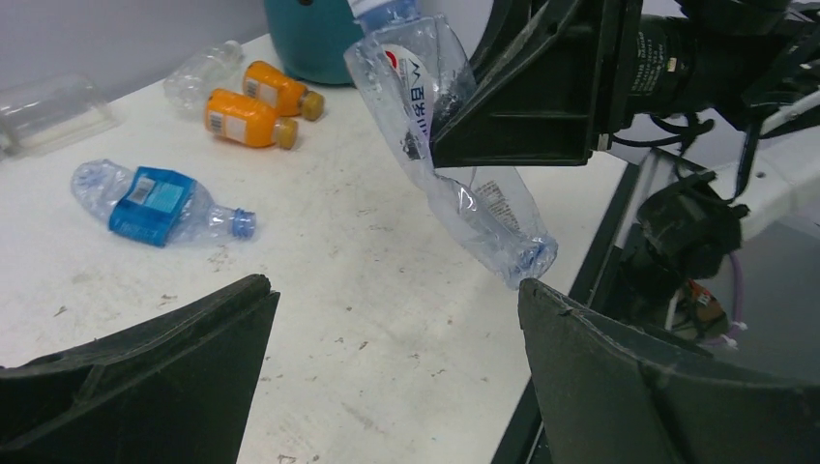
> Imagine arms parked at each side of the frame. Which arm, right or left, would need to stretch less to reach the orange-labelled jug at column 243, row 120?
left
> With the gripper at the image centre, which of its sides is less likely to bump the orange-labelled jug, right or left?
right
